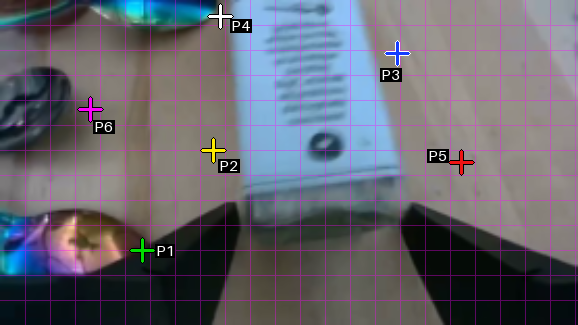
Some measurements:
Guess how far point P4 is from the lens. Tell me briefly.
Maybe 0.125 m.
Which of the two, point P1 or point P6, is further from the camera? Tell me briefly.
Point P6 is farther.
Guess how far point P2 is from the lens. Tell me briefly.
0.102 m or so.
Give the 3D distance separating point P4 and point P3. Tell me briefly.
Approximately 0.078 m.
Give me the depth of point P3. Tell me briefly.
Around 0.125 m.
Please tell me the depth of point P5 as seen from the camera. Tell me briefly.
Approximately 0.111 m.
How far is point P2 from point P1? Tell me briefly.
Roughly 0.043 m in a straight line.
